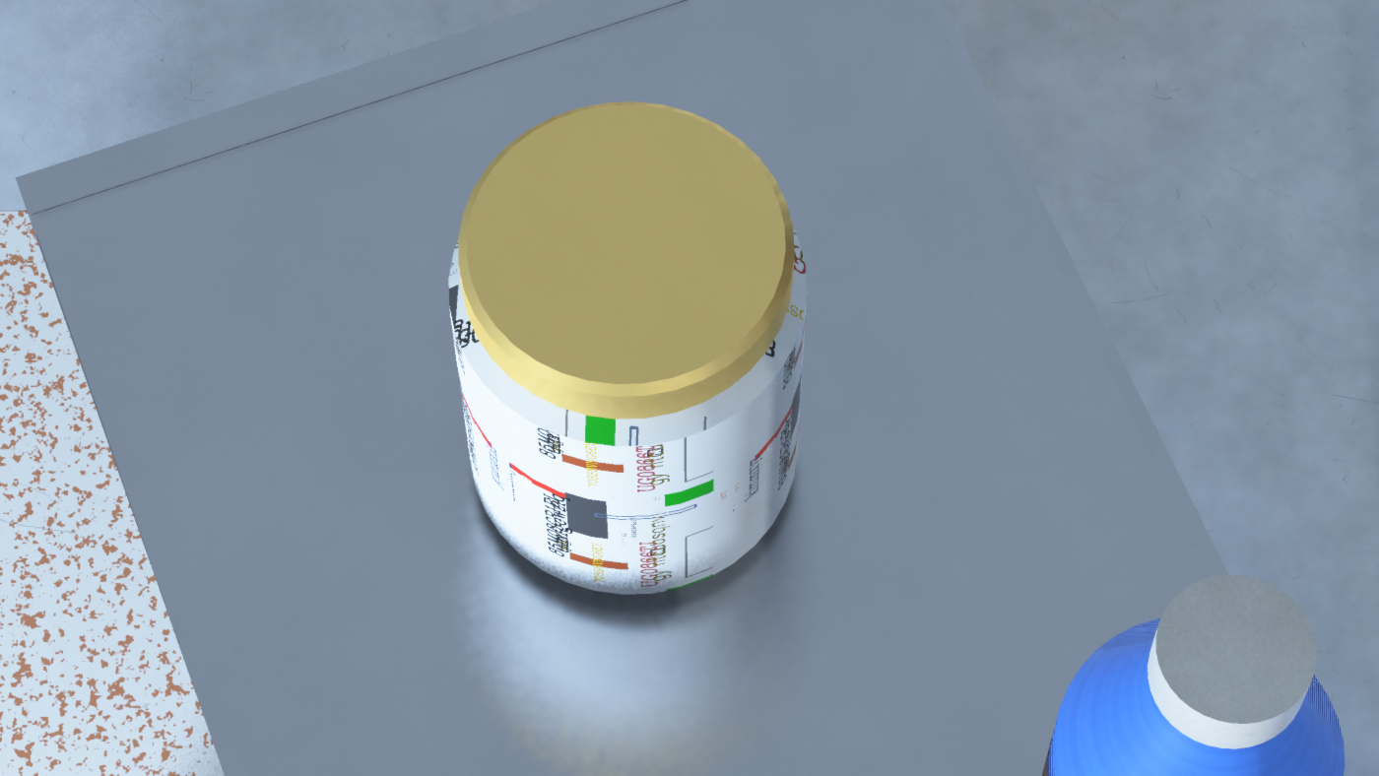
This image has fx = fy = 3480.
Prompt: At what distance from the camera does the jar @ column 629, row 346 appear (m)? Format: JSON
Response: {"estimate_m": 0.749}

Prompt: what is the distance from camera to the spot at column 6, row 670 minus the distance to the spot at column 352, row 272
Use m. Format: JSON
Response: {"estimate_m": 0.695}

Prompt: Find the distance between the spot at column 631, row 314 and the camera. Use m. Format: JSON
Response: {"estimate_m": 0.753}

Prompt: What's the depth of the spot at column 842, row 192 in this frame (m)? Format: JSON
Response: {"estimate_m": 0.890}

Prompt: does the spot at column 283, row 528 sit further than 1 metre away from the lens
Format: JSON
Response: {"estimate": false}

Prompt: Calculate the distance from the spot at column 352, row 272 to the jar @ column 629, row 346. Use m. Format: JSON
Response: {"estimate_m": 0.151}

Prompt: Checking: how far is the spot at column 695, row 96 from my camera right now (m)? Format: JSON
Response: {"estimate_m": 0.903}

